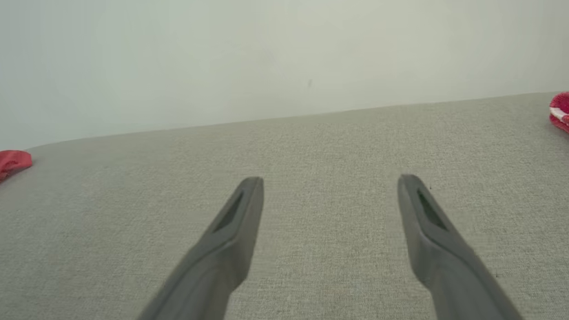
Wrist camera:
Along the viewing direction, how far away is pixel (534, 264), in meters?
0.199 m, roughly.
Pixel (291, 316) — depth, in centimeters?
That's 22.0 cm.
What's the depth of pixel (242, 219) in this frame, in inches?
About 3.7 in from the camera.
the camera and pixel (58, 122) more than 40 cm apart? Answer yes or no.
yes
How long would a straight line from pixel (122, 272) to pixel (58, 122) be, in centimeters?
Around 68.5 cm.
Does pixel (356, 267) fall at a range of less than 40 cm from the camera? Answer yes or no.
yes
